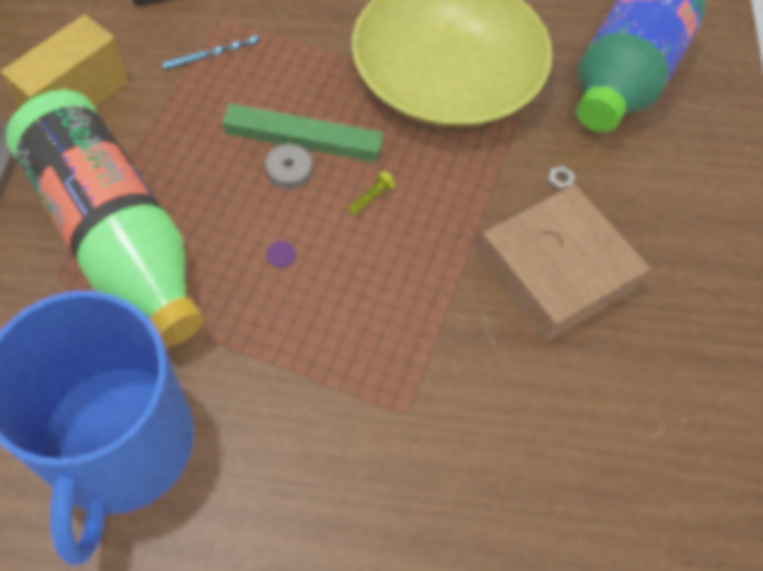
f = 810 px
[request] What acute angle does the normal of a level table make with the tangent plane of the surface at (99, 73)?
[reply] 0 deg
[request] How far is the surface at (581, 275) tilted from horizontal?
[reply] 0 deg
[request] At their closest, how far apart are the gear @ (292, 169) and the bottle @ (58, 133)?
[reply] 8.2cm
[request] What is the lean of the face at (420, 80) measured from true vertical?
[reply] 90 deg
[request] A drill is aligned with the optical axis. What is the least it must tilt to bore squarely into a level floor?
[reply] 28 deg
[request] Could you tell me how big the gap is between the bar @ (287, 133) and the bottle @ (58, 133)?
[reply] 7.6cm
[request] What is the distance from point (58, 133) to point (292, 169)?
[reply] 15.7cm
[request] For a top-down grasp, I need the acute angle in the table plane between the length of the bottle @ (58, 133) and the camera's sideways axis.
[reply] 55 deg
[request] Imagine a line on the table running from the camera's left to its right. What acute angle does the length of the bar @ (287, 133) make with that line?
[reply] 11 deg
